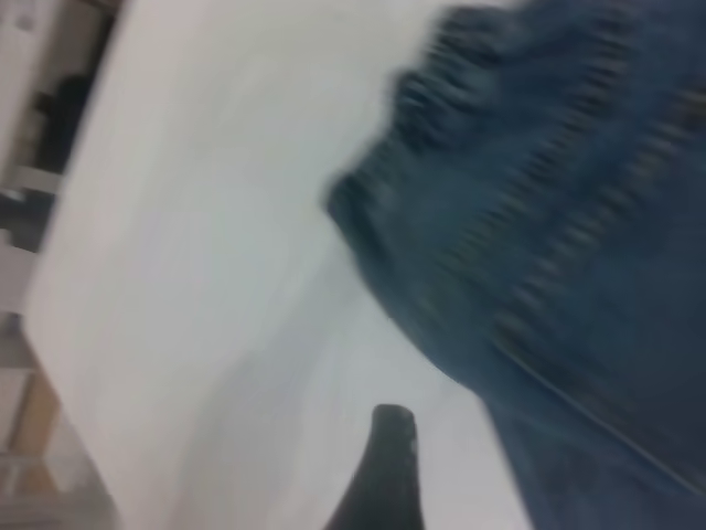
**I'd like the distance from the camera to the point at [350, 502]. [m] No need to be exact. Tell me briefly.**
The point at [350, 502] appears at a camera distance of 0.09 m.

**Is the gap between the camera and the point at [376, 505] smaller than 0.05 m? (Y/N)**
N

